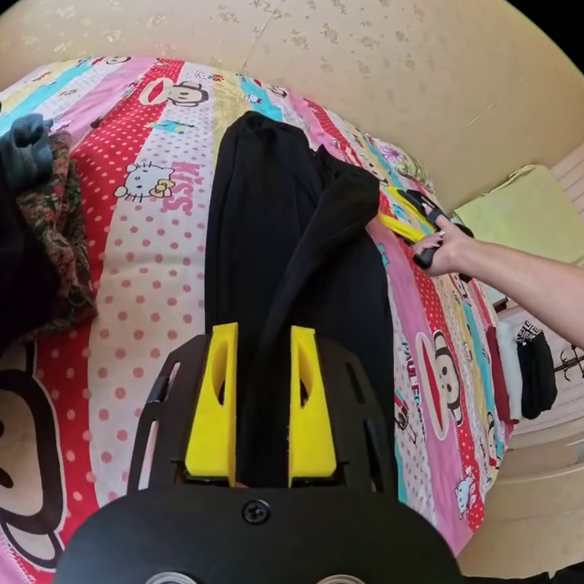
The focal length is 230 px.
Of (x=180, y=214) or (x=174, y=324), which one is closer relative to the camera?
(x=174, y=324)

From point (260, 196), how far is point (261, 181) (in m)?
0.029

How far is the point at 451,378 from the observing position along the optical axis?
0.377 m

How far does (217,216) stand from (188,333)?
11.9 centimetres

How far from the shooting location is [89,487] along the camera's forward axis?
7.0cm

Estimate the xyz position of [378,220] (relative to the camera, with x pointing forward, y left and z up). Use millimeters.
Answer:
(478, -188, 158)

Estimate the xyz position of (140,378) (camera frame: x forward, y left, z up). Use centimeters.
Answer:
(12.5, 10.2, -5.5)

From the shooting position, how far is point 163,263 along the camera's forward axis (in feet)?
0.577

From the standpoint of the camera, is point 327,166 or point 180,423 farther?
point 327,166

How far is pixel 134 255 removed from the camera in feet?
0.540

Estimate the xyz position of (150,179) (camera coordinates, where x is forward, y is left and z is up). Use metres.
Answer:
(0.211, 0.150, 0.131)

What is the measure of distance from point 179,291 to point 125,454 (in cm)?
12.8

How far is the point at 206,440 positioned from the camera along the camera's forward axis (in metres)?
0.059

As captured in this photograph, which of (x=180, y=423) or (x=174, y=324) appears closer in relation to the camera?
(x=180, y=423)

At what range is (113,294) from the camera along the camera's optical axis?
0.141 m

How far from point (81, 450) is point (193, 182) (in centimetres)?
27.6

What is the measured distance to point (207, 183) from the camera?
0.248m

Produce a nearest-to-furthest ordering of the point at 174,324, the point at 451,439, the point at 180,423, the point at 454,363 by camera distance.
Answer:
the point at 180,423 < the point at 174,324 < the point at 451,439 < the point at 454,363

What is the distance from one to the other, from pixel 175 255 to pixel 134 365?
0.327 ft

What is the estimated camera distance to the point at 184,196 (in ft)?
0.724

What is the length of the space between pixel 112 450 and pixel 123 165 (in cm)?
28.7

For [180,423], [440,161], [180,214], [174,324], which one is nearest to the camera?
[180,423]

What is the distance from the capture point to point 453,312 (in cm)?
51.5
